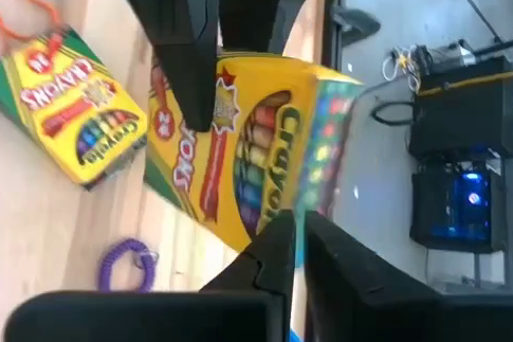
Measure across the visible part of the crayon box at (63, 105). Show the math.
True size ≈ 7.4 cm
Opposite edges: (32, 137), (103, 65)
Size in pixels = √((103 - 32)² + (137 - 65)²) = 101 px
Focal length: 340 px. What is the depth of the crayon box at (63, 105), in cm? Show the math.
Depth = focal length · true size / size in pixels = 340 · 7.4 / 101 = 24.9 cm
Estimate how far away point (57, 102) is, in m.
0.243
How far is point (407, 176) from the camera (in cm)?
230.1
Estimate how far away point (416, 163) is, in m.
2.386
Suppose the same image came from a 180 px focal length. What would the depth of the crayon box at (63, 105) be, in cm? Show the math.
Depth = focal length · true size / size in pixels = 180 · 7.4 / 101 = 13.2 cm
